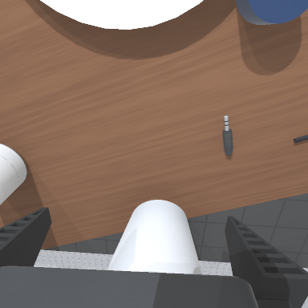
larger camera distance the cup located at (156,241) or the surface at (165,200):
The surface at (165,200)
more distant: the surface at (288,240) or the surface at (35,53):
The surface at (288,240)
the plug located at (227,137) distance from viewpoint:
20.2 cm
